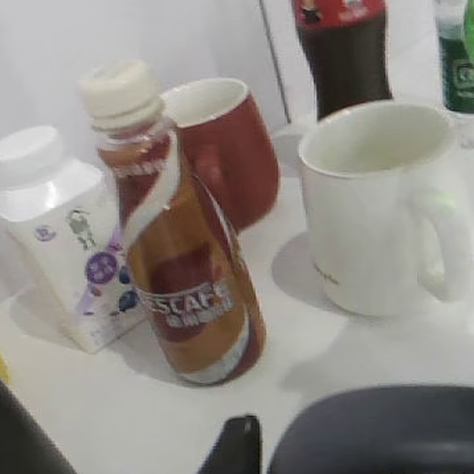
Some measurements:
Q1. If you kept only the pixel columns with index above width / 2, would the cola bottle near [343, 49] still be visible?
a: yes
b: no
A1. a

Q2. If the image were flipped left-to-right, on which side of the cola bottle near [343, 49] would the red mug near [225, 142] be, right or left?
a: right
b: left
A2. a

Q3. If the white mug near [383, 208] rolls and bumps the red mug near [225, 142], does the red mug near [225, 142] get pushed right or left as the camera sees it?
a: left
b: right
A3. a

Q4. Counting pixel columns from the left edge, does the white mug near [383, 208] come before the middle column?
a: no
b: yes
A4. a

